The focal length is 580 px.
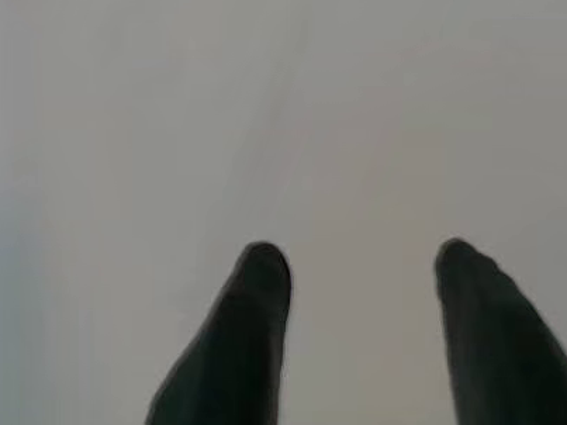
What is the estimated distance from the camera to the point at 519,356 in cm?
7.1

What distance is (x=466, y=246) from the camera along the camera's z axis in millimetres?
100

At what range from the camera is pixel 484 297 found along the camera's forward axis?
0.266 feet

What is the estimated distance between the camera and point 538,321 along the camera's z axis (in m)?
0.076

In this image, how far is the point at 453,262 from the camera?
94mm

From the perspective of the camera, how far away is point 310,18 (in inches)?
11.77

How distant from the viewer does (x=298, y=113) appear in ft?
1.005
